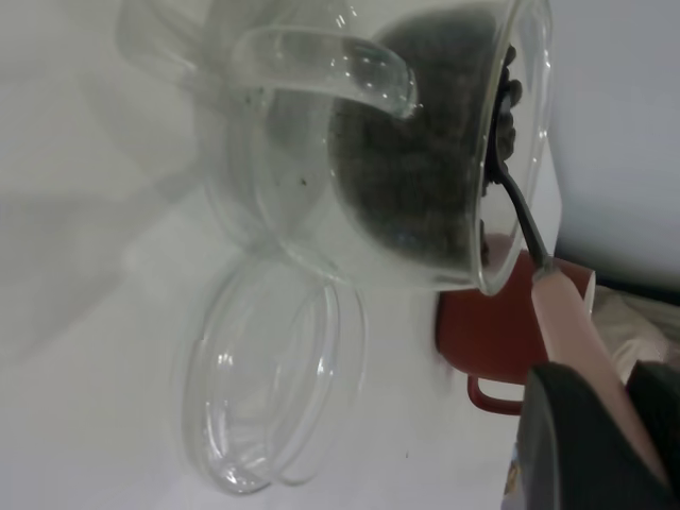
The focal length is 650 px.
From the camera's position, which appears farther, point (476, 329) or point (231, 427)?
point (476, 329)

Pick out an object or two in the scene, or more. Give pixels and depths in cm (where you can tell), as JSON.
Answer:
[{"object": "cup", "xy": [298, 181], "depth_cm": 21.8}, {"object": "spoon handle", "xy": [568, 330]}]

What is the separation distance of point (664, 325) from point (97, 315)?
1217 mm

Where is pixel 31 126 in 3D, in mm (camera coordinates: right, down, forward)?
(-67, -29, 139)

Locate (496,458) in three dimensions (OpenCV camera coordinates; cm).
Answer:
(16.5, 21.8, 72.6)

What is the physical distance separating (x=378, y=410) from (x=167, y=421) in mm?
179

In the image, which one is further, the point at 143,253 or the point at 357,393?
the point at 357,393

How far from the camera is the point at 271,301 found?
0.236 meters

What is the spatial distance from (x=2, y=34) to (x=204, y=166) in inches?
2.75

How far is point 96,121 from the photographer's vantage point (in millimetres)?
154

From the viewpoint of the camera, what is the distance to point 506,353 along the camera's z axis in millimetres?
397

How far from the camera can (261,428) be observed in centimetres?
24.6

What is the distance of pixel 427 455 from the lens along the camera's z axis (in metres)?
0.461

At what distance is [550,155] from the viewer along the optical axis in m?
0.764

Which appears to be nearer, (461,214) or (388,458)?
(461,214)

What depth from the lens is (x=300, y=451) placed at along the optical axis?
0.279 m

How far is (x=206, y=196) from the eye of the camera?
7.69 inches

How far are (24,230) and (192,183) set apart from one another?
56 mm
